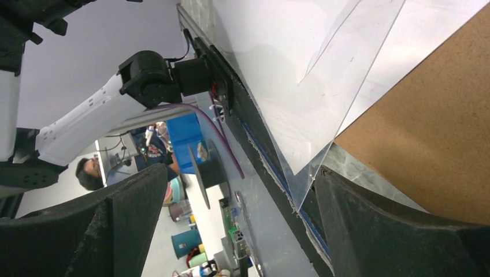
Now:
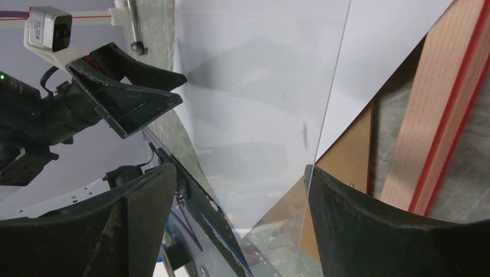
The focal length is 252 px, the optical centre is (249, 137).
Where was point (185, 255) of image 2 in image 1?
[219, 174]
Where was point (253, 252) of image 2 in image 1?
hidden
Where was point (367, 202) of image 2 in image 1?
on the gripper
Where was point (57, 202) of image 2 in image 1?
[56, 87]
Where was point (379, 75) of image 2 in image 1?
out of view
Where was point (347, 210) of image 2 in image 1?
on the gripper
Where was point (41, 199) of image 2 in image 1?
[65, 89]
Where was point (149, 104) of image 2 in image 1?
out of view
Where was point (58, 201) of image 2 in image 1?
[57, 87]
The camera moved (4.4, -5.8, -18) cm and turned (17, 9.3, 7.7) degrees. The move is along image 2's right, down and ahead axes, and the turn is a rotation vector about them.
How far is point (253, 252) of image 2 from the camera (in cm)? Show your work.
In image 1: hidden, so can't triangulate
Depth ≈ 37.8 cm
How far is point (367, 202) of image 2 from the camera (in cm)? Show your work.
In image 1: it moves with the camera, so can't triangulate
Depth ≈ 8.7 cm
